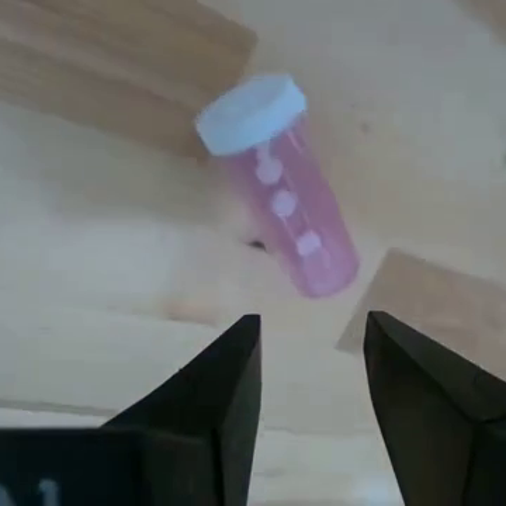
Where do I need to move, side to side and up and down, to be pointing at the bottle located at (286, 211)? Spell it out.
Left by one centimetre, up by two centimetres.
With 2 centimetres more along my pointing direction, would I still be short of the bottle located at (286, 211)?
Yes.
